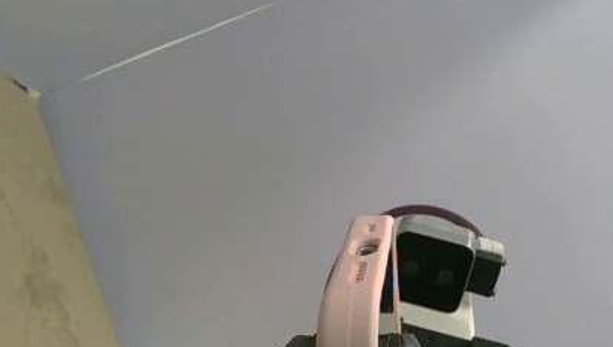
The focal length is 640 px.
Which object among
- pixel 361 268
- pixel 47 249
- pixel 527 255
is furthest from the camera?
pixel 527 255

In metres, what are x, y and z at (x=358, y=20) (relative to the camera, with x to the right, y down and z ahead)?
(0.077, -0.216, 0.940)

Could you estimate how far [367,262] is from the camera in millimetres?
136

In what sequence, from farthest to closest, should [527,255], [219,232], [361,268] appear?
[219,232]
[527,255]
[361,268]

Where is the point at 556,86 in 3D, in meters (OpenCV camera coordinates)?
(0.348, -0.122, 0.871)

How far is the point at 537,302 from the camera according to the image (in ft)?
2.593

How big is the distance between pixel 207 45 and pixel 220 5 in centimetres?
6.4

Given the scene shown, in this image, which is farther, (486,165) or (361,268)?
(486,165)

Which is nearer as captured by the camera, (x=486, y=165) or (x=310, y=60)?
(x=486, y=165)

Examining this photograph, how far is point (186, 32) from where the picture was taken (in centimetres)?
95.5

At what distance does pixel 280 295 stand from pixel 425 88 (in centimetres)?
34.5

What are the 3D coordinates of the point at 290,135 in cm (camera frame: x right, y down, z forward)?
(-1.9, -5.0, 90.2)

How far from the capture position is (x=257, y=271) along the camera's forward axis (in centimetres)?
85.3

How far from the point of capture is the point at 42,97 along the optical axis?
0.965m

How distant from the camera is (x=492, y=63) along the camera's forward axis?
893 millimetres

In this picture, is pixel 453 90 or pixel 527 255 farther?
pixel 453 90

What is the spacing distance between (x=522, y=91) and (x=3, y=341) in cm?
68.5

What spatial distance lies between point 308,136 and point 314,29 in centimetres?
16.1

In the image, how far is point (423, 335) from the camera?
305mm

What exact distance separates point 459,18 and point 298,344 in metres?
0.860

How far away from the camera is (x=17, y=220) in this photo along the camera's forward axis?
0.704 m

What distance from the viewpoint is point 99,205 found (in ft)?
2.976

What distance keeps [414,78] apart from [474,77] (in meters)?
0.083
